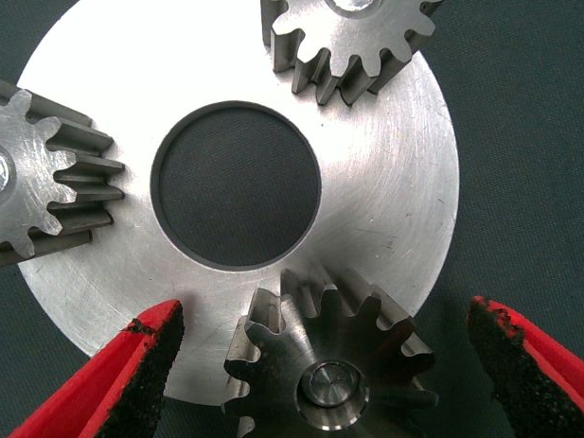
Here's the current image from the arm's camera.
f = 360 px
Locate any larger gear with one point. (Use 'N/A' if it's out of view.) (315, 359)
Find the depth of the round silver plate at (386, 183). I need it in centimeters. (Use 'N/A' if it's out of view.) 11.1 cm.
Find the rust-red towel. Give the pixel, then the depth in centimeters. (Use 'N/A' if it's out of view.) N/A
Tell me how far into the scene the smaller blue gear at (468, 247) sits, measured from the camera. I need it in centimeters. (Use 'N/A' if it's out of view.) N/A
